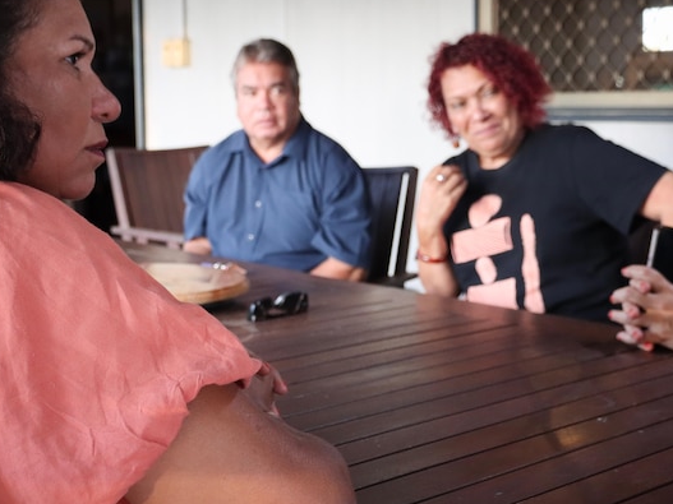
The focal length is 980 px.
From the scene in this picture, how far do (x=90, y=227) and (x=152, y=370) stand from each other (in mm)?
160

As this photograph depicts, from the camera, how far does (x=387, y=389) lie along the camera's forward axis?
138cm

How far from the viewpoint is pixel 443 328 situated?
1.75 meters

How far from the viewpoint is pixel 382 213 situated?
3112 mm

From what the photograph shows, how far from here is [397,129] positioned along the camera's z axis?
14.5 ft

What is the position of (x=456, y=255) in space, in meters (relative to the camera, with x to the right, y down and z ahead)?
(0.30, 0.01, 2.44)

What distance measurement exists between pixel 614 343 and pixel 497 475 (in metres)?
0.62

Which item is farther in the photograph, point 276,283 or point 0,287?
point 276,283

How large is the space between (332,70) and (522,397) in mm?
3506

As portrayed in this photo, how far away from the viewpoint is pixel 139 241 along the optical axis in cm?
330

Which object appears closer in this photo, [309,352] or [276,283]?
[309,352]

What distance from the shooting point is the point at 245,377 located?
0.83 metres

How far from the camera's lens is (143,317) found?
809 millimetres

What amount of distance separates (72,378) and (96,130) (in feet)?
1.21

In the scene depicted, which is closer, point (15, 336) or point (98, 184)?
point (15, 336)

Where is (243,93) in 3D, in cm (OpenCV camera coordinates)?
(-29, -50, 306)

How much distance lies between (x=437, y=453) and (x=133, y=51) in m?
5.44

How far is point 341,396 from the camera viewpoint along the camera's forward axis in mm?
1355

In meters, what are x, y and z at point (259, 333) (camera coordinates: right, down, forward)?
(-0.14, 0.15, 1.74)

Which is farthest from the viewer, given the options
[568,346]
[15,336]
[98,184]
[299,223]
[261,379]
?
[98,184]

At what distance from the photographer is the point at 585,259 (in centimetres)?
231

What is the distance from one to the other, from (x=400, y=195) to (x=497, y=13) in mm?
1172

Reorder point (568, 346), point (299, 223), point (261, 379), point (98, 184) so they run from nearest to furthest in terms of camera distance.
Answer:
point (261, 379)
point (568, 346)
point (299, 223)
point (98, 184)
